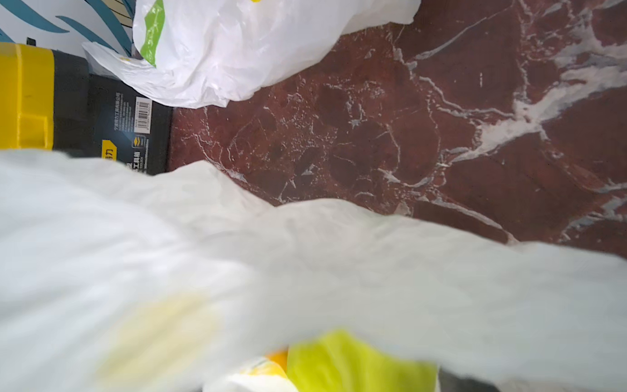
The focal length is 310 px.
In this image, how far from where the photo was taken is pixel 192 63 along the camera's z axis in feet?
0.814

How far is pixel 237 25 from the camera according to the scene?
0.212m

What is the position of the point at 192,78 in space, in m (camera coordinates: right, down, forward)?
(-0.104, -0.094, 0.262)

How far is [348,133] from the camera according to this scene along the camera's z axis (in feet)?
0.824

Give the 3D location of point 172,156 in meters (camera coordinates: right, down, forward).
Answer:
(-0.196, -0.051, 0.430)

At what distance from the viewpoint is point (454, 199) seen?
0.661 ft

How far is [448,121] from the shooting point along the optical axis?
0.202 metres

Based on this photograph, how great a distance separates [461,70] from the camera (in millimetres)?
196

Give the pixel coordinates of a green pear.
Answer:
(367,389)

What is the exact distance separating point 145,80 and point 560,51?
0.329 metres

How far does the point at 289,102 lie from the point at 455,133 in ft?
0.502

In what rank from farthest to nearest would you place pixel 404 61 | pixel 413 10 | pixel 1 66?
pixel 1 66, pixel 404 61, pixel 413 10

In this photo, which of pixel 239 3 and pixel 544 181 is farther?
pixel 239 3

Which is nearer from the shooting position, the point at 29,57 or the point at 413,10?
the point at 413,10

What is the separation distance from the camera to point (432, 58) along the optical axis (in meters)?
0.207

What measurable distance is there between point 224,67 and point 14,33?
0.455m

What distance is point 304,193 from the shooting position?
282 millimetres

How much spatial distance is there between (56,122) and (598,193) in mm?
455
